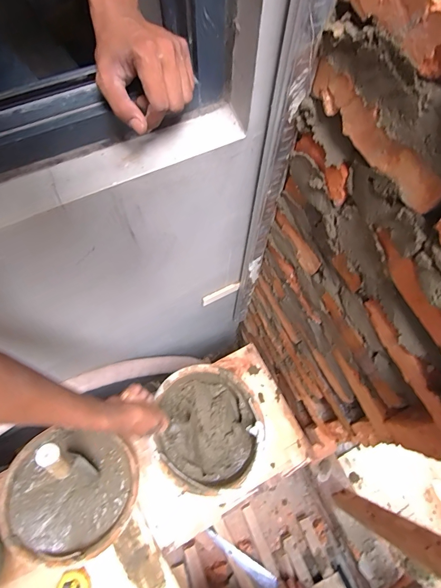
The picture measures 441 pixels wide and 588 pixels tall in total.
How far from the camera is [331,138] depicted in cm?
36.9

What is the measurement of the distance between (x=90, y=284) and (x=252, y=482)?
0.63 metres

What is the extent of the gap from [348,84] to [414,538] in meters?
0.79

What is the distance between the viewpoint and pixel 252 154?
453 millimetres

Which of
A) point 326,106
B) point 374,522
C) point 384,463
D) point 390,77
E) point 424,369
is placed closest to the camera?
point 390,77

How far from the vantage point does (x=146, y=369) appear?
100.4cm

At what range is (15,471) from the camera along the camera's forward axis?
659 mm

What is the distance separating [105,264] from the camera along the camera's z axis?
0.51m

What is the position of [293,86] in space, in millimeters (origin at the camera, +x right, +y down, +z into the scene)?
(75, -215, 347)

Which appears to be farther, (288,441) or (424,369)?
(288,441)

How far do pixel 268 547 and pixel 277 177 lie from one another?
1.31 metres

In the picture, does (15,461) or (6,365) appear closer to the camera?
(6,365)

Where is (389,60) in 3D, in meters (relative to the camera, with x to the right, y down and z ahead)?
(0.134, -0.186, 0.266)

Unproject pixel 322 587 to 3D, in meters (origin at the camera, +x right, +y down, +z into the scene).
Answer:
(0.349, 1.006, 1.149)

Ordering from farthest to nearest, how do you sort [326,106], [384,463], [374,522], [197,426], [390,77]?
[384,463] → [374,522] → [197,426] → [326,106] → [390,77]

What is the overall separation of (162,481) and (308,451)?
0.38 meters

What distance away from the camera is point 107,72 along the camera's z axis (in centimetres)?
33.1

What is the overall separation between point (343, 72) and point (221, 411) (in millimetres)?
646

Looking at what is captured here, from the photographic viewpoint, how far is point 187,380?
2.599ft

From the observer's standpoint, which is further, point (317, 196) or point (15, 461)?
point (15, 461)

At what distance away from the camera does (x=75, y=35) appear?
3.998 feet

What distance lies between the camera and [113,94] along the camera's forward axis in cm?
33.4

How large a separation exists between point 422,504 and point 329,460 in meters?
0.39
